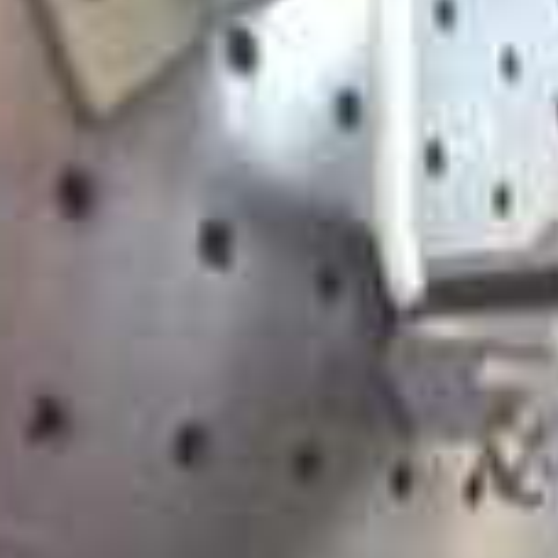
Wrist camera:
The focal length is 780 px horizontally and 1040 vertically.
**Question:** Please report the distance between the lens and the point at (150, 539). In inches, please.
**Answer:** 4.4 in

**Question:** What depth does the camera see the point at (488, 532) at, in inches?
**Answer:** 6.5 in

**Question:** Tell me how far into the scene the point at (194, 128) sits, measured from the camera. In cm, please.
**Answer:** 11.8 cm

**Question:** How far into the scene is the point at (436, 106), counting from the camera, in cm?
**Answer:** 15.4 cm

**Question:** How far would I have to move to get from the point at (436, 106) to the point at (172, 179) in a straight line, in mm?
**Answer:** 63 mm

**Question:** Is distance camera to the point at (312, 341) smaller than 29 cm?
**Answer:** yes

